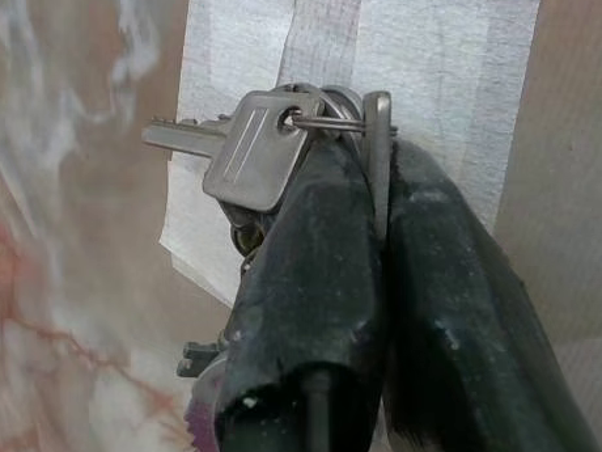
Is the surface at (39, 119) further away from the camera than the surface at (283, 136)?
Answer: yes
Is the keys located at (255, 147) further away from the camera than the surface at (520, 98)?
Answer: yes
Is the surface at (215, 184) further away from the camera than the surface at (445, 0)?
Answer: yes
